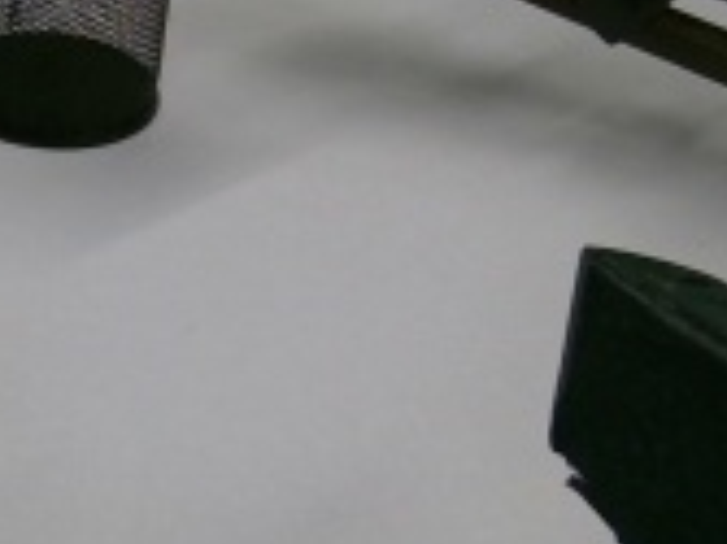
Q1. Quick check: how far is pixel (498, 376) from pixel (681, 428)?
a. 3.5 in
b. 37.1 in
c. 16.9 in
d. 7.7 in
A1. d

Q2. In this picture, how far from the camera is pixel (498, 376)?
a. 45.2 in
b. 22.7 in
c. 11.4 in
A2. c

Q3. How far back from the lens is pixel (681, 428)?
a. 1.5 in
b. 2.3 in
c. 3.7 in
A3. c

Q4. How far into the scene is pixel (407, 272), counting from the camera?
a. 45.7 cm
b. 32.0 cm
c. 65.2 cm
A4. b

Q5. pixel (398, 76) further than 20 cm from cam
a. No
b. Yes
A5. b

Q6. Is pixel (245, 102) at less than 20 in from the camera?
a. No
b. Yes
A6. b

